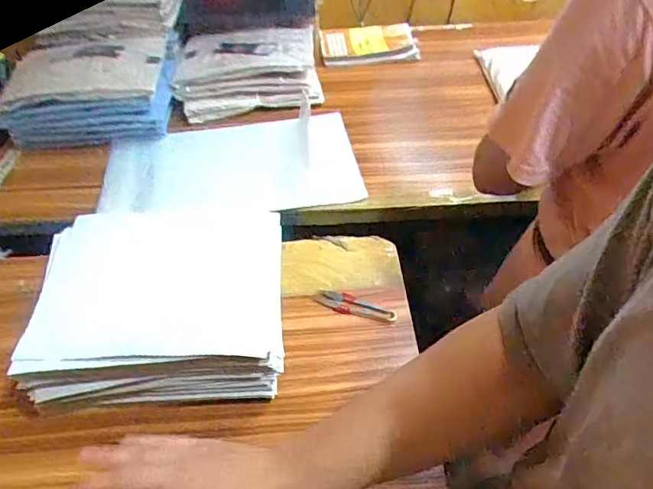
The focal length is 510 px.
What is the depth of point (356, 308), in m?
0.65
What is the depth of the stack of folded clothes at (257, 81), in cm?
95.1
